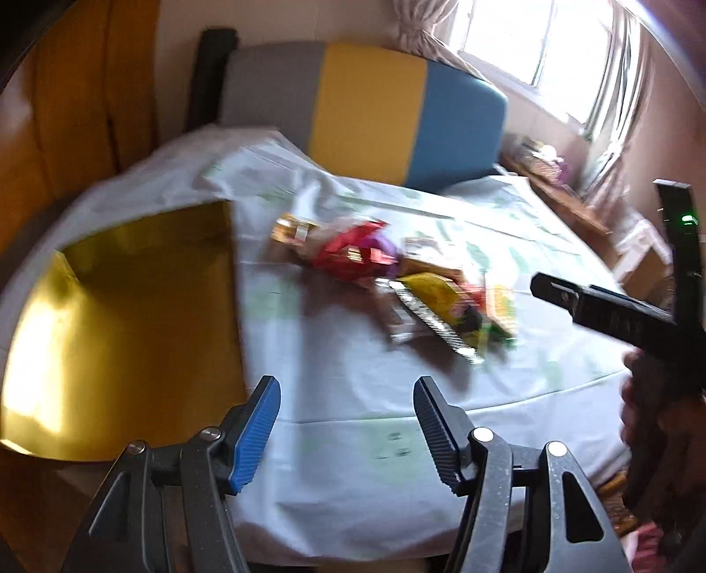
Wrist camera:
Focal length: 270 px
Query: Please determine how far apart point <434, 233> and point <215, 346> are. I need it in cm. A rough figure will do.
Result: About 34 cm.
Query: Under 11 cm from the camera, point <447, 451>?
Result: Yes.
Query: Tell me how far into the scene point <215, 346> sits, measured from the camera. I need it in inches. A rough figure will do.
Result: About 9 in.
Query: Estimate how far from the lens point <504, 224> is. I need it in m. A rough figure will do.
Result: About 0.49 m.
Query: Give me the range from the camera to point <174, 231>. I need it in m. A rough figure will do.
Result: About 0.28 m.
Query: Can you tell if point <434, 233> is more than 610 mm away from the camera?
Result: No.
